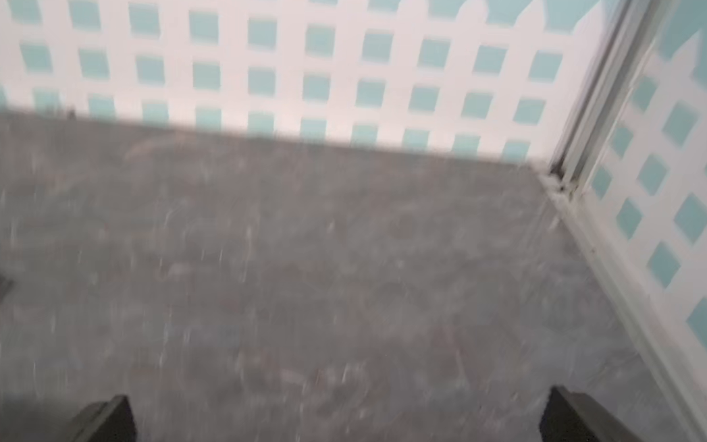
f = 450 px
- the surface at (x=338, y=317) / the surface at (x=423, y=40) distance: 29.9 centimetres
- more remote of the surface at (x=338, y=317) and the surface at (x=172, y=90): the surface at (x=172, y=90)
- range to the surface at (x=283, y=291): 32.4 centimetres
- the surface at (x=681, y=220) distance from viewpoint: 37.8 centimetres
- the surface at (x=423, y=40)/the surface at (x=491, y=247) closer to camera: the surface at (x=491, y=247)
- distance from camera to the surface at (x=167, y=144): 44.6 centimetres
